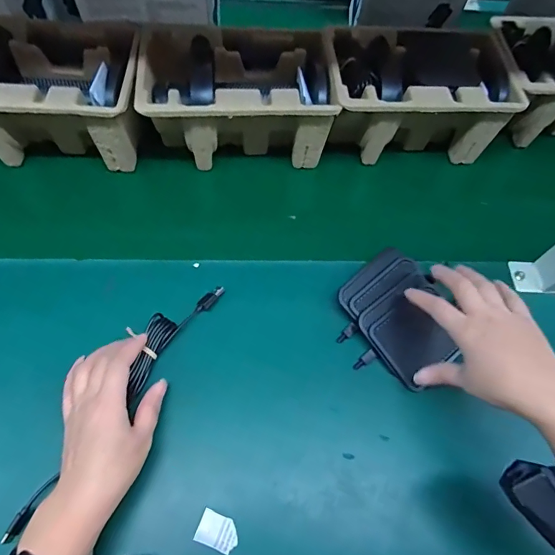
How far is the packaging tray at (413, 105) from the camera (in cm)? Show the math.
Edge pixels: (335, 97), (527, 97)
Actual span ≈ 24.9 cm
Span in pixels = 527 − 335 = 192 px
Focal length ≈ 420 px
Distance = focal length × actual span ÷ span in pixels = 420 × 24.9 ÷ 192 = 54.5 cm
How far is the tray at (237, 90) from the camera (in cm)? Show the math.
Edge pixels: (133, 105), (339, 105)
Actual span ≈ 25.3 cm
Span in pixels = 339 − 133 = 206 px
Distance = focal length × actual span ÷ span in pixels = 420 × 25.3 ÷ 206 = 51.6 cm
